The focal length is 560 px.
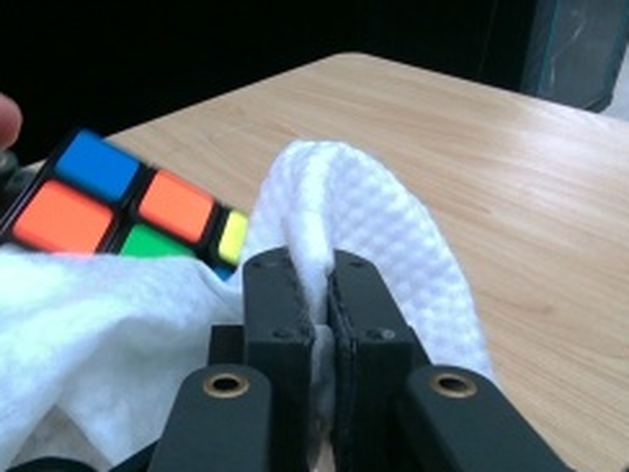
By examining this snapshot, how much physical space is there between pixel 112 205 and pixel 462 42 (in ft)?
4.40

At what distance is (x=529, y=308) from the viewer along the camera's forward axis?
29.7 centimetres

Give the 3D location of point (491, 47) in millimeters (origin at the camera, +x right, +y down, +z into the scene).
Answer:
(403, -433, 1360)

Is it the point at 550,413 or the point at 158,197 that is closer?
the point at 158,197

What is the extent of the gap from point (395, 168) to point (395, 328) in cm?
35.4

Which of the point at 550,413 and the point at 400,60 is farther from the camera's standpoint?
the point at 400,60

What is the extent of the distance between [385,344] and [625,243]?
12.43 inches

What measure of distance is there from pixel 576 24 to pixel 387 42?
0.55 meters

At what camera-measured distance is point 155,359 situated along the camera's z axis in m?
0.09

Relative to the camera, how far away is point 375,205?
10.8cm

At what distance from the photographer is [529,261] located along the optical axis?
32.9cm

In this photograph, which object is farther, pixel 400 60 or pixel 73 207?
pixel 400 60

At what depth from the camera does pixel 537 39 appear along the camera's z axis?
4.568 feet

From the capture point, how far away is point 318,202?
0.10 metres

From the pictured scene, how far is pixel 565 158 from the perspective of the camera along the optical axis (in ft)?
1.41

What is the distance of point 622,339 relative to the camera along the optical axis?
0.914 ft

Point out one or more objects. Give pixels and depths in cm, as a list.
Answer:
- white wet wipe [101, 341]: 8.6 cm
- cube [127, 212]: 16.5 cm

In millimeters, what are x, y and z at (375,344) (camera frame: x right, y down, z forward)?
(8, 14, 74)
